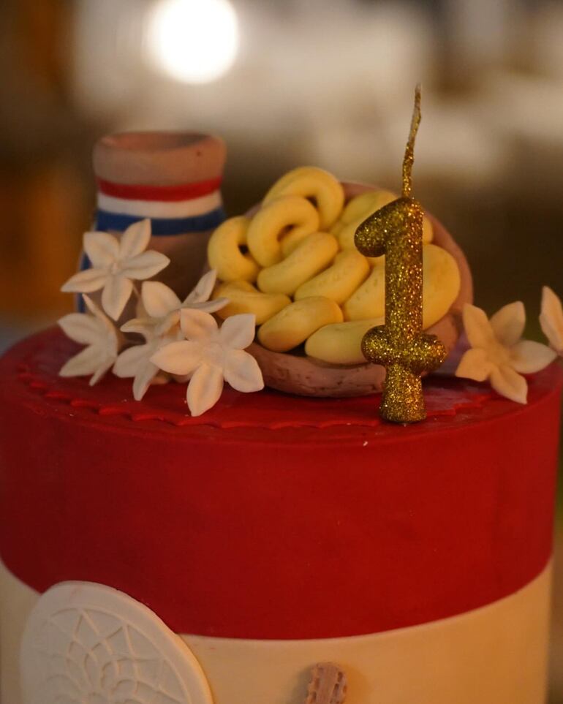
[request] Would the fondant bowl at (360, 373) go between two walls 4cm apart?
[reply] No.
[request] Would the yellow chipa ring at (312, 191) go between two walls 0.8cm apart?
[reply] No.
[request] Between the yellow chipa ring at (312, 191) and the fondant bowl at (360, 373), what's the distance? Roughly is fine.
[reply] About 6cm.
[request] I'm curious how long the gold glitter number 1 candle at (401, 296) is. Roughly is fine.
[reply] About 8cm.
